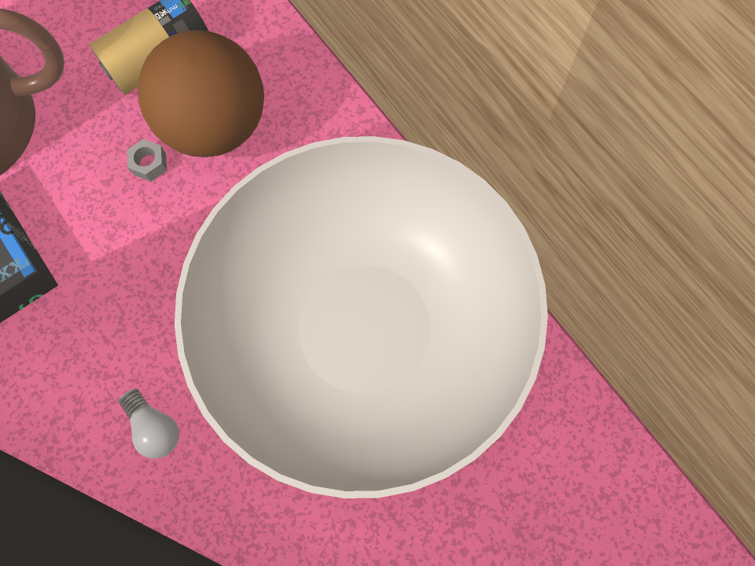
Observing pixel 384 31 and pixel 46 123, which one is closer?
pixel 46 123

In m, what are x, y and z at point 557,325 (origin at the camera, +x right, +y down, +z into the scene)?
(0.097, 0.023, 0.396)

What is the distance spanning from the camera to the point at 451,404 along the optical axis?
37.2cm

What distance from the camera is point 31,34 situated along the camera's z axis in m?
0.372

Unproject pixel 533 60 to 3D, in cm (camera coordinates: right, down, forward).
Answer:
(11.1, -15.8, 52.5)

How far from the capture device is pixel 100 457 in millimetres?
382

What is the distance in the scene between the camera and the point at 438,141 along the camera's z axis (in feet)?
2.604

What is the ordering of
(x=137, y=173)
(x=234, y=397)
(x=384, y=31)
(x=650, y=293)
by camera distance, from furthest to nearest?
(x=384, y=31) → (x=650, y=293) → (x=137, y=173) → (x=234, y=397)

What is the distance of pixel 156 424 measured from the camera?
0.365 m

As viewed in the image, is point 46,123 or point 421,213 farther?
point 46,123

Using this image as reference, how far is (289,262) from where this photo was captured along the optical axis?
399mm

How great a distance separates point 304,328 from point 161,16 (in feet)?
0.639

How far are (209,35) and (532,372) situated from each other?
235mm

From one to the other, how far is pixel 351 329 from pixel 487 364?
0.074 m

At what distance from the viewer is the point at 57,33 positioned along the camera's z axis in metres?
0.453

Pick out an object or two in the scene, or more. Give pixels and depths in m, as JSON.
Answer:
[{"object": "battery", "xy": [141, 38], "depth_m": 0.414}, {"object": "nut", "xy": [141, 152], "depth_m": 0.424}]

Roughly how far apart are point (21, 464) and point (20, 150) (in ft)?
0.589

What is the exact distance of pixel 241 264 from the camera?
385mm
